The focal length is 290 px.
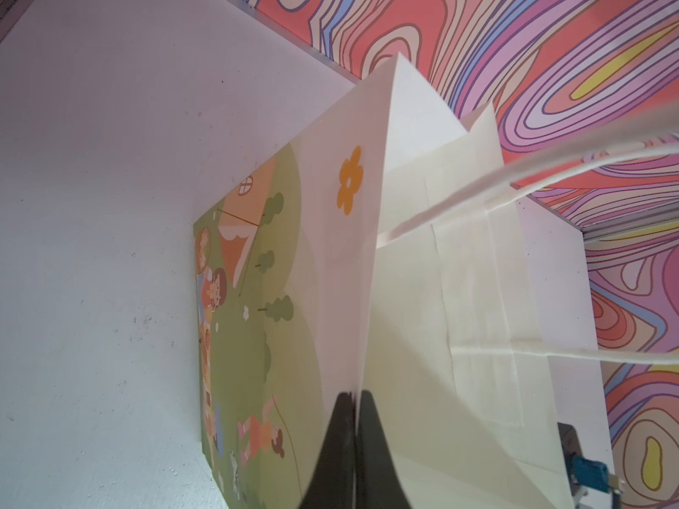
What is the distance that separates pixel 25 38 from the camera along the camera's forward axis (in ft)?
0.960

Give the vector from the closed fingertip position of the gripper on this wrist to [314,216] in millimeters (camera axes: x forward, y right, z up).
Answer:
(26, -13, 65)

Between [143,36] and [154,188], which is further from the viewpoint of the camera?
[143,36]

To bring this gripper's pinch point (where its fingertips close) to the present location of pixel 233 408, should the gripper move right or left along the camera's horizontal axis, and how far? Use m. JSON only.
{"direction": "left", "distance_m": 0.066}

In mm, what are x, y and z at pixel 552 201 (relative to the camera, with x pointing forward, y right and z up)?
(732, 566, 132)

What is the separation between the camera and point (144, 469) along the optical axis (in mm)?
264

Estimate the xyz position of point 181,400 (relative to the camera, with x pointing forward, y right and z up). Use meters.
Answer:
(0.287, -0.154, -0.133)

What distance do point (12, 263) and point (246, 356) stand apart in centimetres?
25.1

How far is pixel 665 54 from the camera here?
1.328ft

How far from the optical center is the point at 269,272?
0.147 metres

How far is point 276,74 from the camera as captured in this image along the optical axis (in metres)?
0.419

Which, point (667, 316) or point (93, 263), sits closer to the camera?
point (93, 263)

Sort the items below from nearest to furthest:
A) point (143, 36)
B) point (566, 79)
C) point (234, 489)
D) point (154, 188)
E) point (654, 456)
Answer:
1. point (234, 489)
2. point (154, 188)
3. point (143, 36)
4. point (566, 79)
5. point (654, 456)

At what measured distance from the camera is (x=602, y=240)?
2.576 ft

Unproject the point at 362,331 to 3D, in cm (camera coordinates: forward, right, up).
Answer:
(8.9, 0.7, -2.2)

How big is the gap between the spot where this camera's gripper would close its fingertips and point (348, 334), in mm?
25

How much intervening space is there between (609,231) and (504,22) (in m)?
0.672

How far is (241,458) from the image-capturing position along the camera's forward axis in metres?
0.162

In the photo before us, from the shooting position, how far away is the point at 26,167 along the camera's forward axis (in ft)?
0.892

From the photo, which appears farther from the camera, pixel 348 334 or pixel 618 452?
pixel 618 452

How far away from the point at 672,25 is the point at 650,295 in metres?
0.567

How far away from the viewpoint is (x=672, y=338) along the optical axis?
0.613 metres

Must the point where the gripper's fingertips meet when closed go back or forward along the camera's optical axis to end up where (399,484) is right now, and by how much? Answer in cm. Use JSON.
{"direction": "back", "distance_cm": 3.4}

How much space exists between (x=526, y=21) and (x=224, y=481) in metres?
0.615

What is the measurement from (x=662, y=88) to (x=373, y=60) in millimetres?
480

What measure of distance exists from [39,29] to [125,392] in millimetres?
353

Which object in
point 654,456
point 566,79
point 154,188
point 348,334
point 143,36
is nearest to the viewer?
point 348,334
